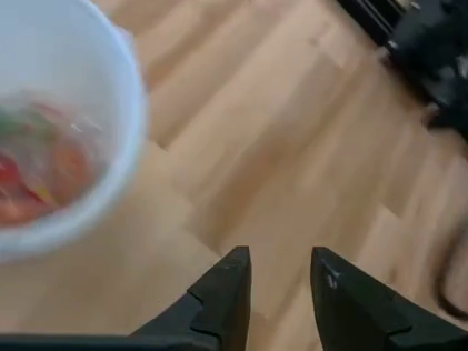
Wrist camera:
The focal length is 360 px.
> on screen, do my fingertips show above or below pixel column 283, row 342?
above
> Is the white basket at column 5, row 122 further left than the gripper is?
yes
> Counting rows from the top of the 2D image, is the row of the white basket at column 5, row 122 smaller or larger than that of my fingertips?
smaller
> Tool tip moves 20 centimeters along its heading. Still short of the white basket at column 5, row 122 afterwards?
no
